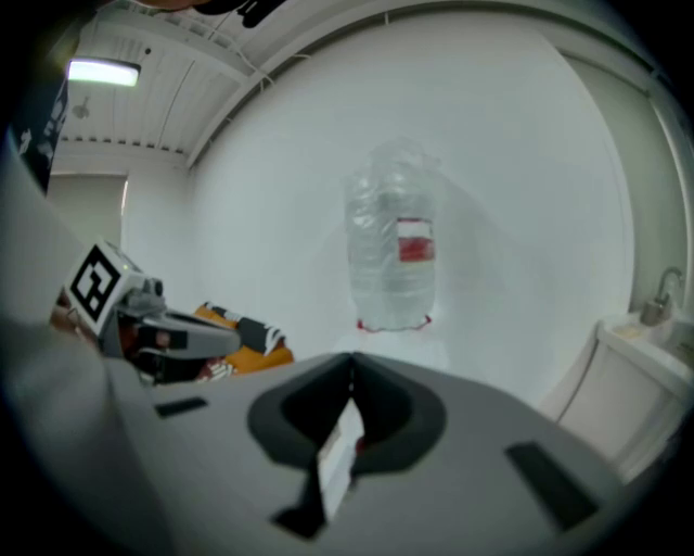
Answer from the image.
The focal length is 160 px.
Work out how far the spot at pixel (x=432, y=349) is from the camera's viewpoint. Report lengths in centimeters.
36.6 cm
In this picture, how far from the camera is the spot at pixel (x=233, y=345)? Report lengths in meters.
0.131 m
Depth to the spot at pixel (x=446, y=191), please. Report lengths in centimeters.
47.7 cm
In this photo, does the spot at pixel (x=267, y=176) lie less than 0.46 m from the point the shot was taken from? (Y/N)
N
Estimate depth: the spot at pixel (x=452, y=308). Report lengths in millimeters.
515 mm
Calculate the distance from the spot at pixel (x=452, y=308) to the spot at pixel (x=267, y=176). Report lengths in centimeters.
119.7 cm
